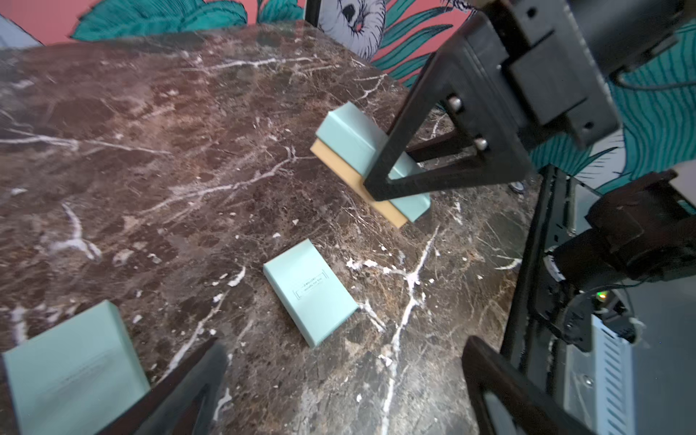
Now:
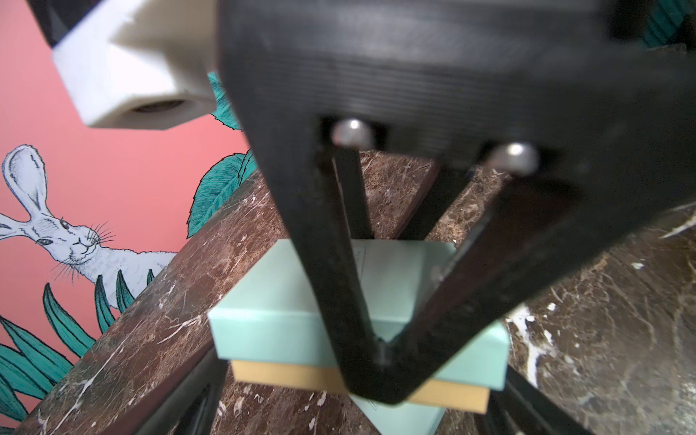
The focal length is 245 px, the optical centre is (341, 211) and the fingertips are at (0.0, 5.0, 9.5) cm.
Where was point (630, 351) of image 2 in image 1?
[459, 317]
